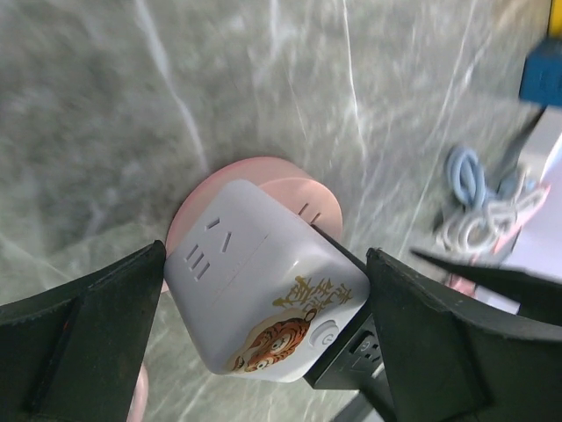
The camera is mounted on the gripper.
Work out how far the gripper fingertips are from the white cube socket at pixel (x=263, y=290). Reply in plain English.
Straight-line range from the fingertips to the white cube socket at pixel (x=263, y=290): 42 mm.
